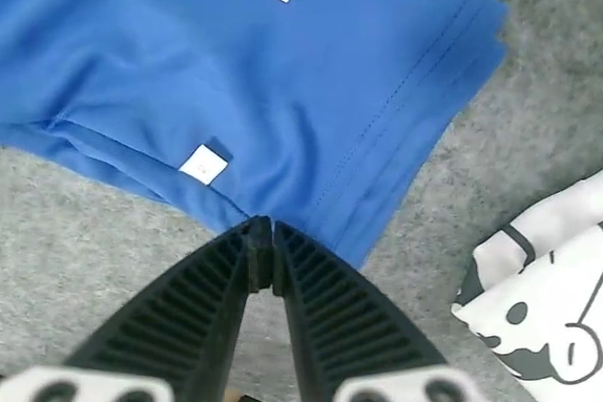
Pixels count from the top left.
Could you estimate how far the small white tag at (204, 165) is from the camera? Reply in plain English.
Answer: The estimated depth of the small white tag at (204, 165) from the camera is 21.4 cm.
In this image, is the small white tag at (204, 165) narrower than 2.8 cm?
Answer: Yes
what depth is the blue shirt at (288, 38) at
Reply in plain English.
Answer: The estimated depth of the blue shirt at (288, 38) from the camera is 19.9 cm.
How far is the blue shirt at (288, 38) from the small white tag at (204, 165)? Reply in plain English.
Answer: In the real scene, the blue shirt at (288, 38) and the small white tag at (204, 165) are separated by 6.8 cm, point to point.
